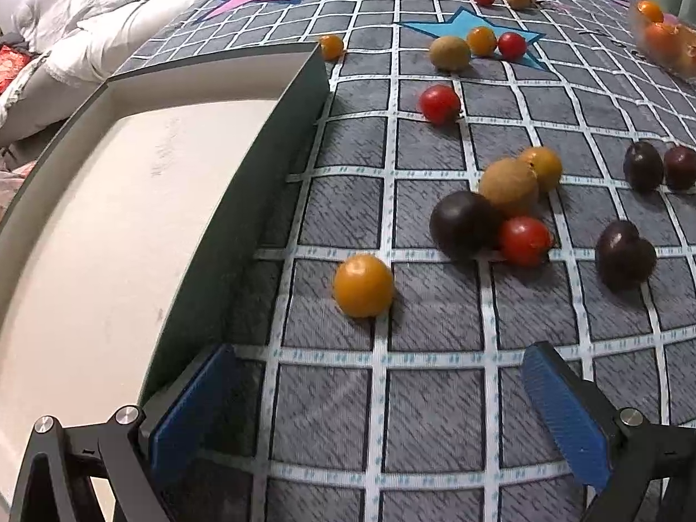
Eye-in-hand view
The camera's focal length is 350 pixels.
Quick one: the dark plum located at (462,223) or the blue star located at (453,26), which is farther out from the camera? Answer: My answer is the blue star.
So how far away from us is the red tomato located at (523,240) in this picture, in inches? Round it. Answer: The depth is 5 in.
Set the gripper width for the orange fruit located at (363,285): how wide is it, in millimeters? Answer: Around 21 mm across.
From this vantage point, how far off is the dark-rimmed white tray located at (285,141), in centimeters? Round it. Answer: That's 15 cm.
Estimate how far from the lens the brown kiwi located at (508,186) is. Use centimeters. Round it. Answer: Looks like 13 cm.
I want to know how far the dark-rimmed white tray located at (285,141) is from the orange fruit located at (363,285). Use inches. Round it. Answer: About 3 in.
